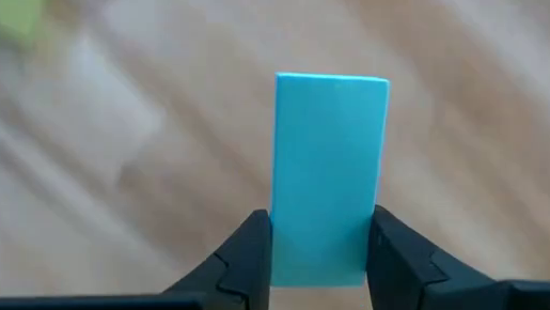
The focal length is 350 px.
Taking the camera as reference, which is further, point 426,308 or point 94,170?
point 94,170

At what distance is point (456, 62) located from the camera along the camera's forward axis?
156 mm

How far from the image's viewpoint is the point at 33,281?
14.2 cm

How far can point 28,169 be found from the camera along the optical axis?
0.468 feet

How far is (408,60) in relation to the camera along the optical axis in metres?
0.155

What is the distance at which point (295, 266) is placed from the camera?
0.320 feet

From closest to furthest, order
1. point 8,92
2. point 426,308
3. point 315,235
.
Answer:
1. point 426,308
2. point 315,235
3. point 8,92

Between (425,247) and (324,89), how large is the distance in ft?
0.147

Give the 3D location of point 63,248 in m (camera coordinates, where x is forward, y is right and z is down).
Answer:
(0.143, -0.088, 0.039)

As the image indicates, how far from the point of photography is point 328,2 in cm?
15.3

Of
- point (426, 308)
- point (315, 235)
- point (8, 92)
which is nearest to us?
point (426, 308)

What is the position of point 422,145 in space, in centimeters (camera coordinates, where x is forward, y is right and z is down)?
(15.5, 6.6, -0.4)

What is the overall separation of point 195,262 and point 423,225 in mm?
102

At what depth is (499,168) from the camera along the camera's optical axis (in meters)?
0.157

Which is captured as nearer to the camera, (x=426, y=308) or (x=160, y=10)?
(x=426, y=308)

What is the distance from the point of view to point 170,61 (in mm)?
148

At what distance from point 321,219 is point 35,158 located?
122 millimetres

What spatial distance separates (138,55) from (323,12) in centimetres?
8.1

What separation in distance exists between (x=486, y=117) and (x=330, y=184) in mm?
106

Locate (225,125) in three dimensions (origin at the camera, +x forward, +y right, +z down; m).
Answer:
(0.149, -0.021, -0.012)

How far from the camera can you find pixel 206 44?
149 millimetres

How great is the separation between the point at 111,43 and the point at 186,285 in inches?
4.74

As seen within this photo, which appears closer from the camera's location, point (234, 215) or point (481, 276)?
point (481, 276)
